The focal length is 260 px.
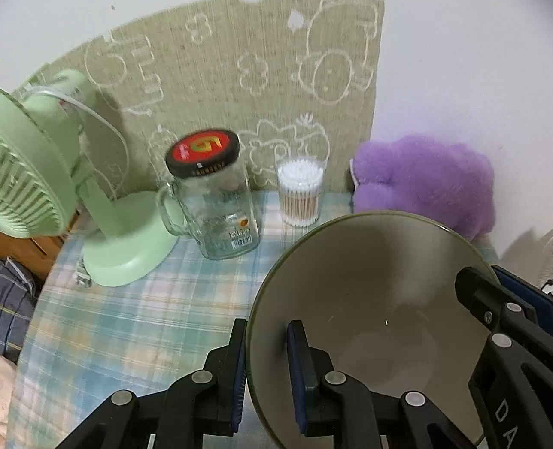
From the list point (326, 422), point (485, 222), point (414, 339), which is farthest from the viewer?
point (485, 222)

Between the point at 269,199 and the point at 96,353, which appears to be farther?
the point at 269,199

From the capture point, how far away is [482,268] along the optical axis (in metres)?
0.102

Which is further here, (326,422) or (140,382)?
(140,382)

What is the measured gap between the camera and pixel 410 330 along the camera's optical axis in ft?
0.442

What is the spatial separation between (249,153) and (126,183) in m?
0.220

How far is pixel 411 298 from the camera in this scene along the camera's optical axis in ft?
0.437

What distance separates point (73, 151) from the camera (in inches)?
8.69

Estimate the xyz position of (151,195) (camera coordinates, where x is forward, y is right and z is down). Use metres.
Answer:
(0.376, -0.192, -0.049)

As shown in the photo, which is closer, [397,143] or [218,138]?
[218,138]

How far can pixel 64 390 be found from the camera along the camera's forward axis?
19.2 cm

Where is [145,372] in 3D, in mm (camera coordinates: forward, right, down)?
(219, -138, 151)

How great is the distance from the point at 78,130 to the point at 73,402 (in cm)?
32.2

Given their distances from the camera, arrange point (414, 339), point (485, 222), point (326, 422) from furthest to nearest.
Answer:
point (485, 222) > point (414, 339) > point (326, 422)

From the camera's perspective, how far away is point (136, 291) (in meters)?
0.287

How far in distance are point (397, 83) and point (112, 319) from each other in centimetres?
44.6

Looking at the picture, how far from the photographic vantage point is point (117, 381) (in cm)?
20.9

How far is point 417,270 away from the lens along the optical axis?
0.420 ft

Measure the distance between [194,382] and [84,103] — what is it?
1.007 ft

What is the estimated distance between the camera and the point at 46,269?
606mm

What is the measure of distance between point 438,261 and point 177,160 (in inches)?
8.38

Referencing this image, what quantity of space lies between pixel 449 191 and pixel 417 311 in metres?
0.201

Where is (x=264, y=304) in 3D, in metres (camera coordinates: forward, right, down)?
(0.111, -0.005, 0.034)
